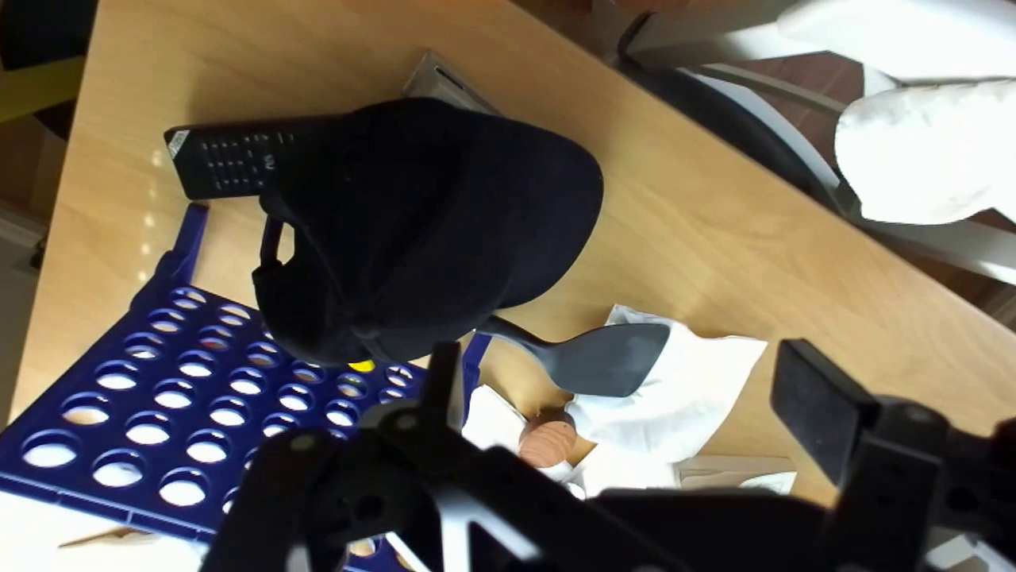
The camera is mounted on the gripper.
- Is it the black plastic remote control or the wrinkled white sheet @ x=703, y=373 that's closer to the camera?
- The black plastic remote control
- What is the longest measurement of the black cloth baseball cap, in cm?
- 24.8 centimeters
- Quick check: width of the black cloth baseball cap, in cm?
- 15.9 centimeters
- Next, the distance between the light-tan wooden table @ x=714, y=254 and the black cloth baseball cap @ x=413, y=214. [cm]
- 29.1 centimeters
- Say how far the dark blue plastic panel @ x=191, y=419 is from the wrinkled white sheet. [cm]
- 43.8 centimeters
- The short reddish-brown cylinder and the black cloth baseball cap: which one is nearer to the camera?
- The black cloth baseball cap
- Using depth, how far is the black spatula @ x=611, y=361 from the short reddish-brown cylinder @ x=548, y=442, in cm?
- 11.0 centimeters
